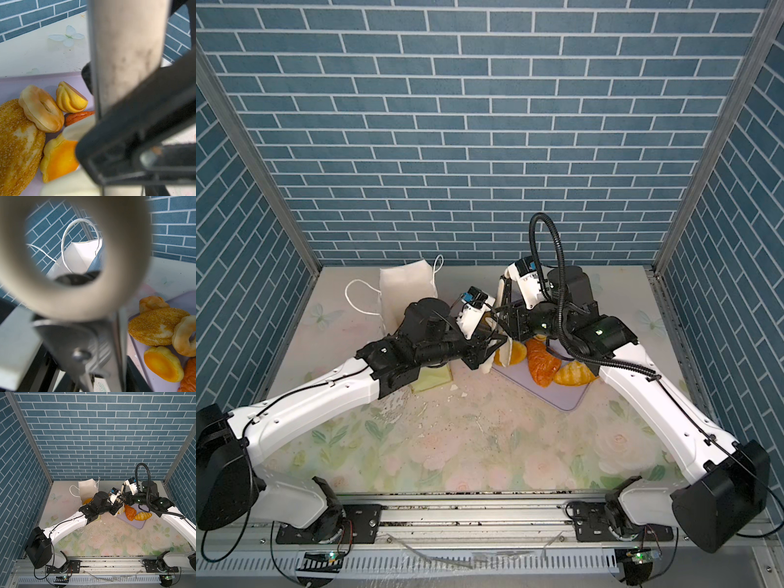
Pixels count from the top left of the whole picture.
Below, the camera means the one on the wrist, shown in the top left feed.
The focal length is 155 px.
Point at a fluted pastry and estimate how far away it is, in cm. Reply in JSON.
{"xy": [71, 100], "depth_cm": 32.1}
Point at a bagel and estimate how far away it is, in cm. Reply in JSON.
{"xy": [41, 108], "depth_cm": 28.5}
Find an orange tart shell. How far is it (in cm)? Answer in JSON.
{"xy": [60, 157], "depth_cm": 26.3}
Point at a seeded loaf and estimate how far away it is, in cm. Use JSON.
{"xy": [5, 153], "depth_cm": 22.9}
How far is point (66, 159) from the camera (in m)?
0.266
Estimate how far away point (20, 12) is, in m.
0.471
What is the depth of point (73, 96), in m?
0.322
